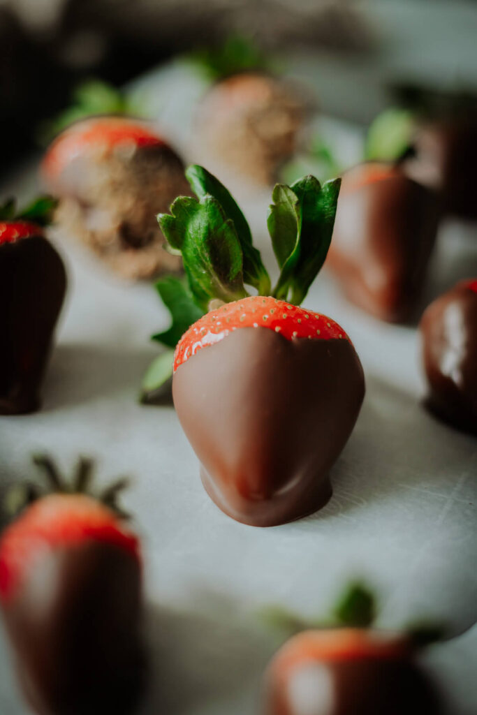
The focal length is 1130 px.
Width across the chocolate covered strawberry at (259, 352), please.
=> 0.035 m
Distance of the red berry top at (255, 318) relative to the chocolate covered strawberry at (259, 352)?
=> 0.008 m
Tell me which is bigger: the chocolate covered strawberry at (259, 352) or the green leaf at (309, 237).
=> The chocolate covered strawberry
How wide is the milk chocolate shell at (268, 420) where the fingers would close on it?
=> 0.038 m
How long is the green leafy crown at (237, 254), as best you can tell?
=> 0.058 m
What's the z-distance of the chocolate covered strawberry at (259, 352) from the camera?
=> 0.221 m
